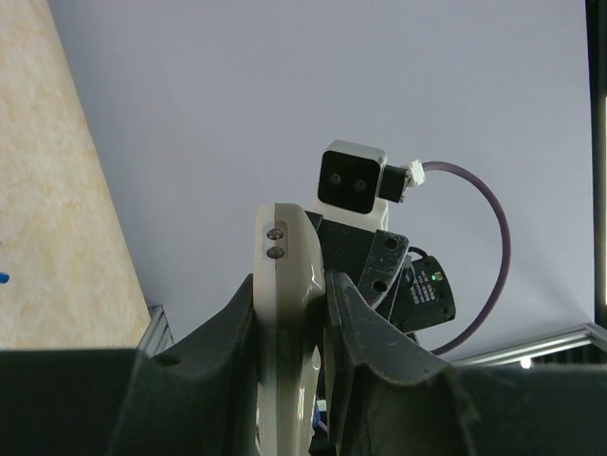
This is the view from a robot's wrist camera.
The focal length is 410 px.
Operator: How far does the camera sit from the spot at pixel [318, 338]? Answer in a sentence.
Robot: In camera coordinates, the spot at pixel [318, 338] has a depth of 0.127 m.
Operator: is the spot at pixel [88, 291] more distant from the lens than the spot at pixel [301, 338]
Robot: Yes.
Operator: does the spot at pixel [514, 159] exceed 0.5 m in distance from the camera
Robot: Yes.
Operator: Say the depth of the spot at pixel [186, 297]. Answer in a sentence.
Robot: The distance between the lens and the spot at pixel [186, 297] is 0.836 m.
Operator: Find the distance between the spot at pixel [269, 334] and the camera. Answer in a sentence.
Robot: Measured from the camera, the spot at pixel [269, 334] is 0.115 m away.
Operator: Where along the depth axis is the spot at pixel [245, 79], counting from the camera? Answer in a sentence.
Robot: Along the camera's viewing axis, the spot at pixel [245, 79] is 0.736 m out.
